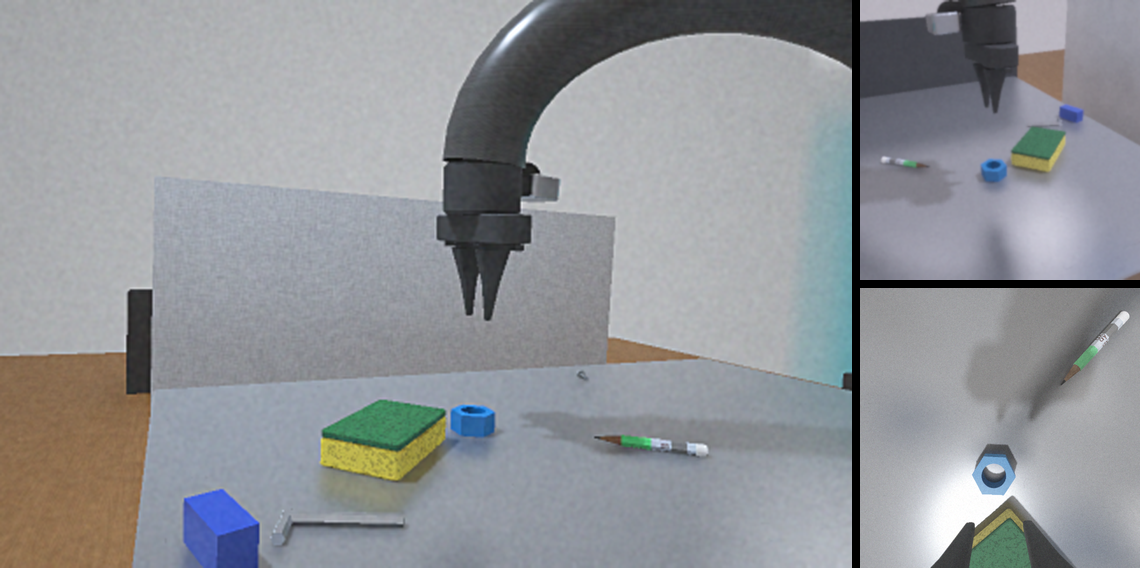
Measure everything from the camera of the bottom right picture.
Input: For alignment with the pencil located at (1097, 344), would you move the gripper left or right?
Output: It's right for the pencil located at (1097, 344).
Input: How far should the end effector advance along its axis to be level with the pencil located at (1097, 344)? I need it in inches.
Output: 4.2 inches in the pointing direction.
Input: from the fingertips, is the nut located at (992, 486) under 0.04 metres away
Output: Nope
